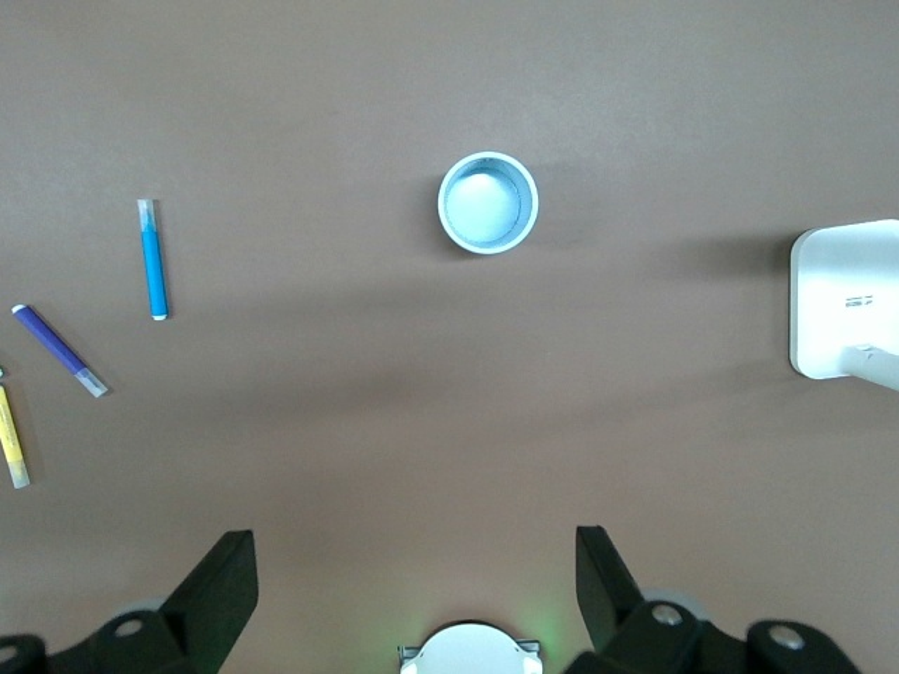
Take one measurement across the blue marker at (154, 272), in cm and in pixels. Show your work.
Real size ≈ 12.9 cm
Opposite edges: (145, 200), (160, 319)
Apparent size = sqrt((160 - 145)^2 + (319 - 200)^2) = 120 px
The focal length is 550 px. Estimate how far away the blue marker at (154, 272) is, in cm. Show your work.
Depth = focal length * real size / apparent size = 550 * 12.9 / 120 = 59.1 cm
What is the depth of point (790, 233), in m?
0.583
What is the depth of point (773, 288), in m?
0.597
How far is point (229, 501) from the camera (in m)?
0.672
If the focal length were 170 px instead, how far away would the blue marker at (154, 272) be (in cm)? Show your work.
Depth = focal length * real size / apparent size = 170 * 12.9 / 120 = 18.3 cm
